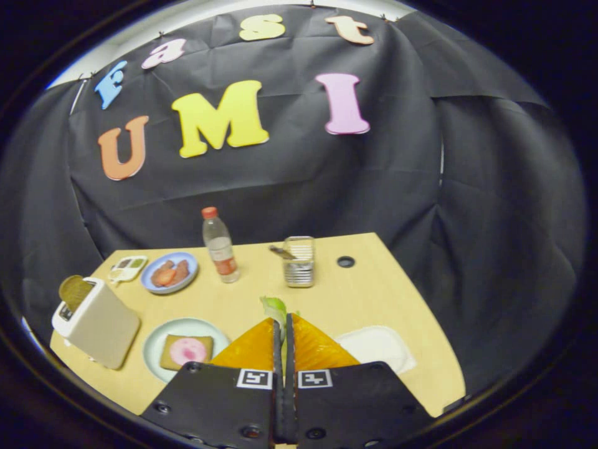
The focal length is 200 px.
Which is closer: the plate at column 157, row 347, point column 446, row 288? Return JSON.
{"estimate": "plate at column 157, row 347"}

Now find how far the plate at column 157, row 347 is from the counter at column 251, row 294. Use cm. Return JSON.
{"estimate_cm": 29.7}

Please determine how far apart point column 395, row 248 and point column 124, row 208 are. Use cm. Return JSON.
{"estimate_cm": 133.9}

